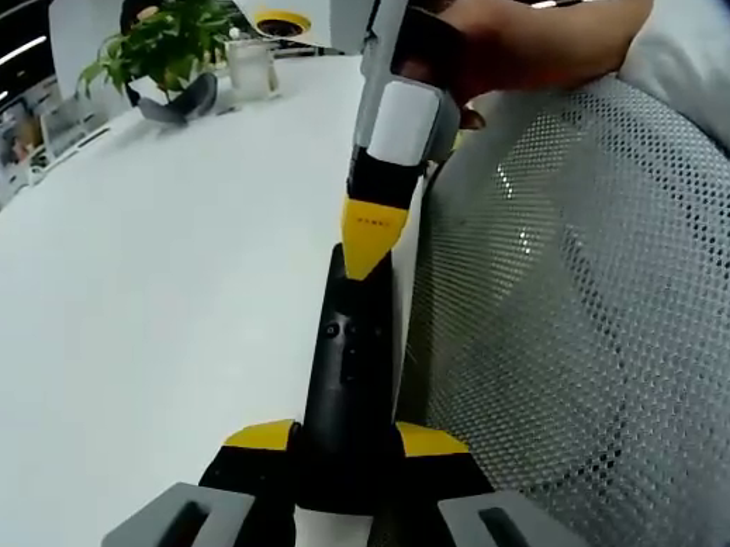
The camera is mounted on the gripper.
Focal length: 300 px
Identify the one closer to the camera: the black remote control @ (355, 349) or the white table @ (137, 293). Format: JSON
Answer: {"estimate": "black remote control"}
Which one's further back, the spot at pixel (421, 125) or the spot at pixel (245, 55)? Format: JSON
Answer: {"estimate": "spot at pixel (245, 55)"}
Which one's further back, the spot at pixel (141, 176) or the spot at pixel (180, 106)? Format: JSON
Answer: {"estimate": "spot at pixel (180, 106)"}
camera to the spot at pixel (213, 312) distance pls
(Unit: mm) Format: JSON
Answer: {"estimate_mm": 166}
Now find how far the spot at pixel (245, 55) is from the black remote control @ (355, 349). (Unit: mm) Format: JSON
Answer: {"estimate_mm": 594}
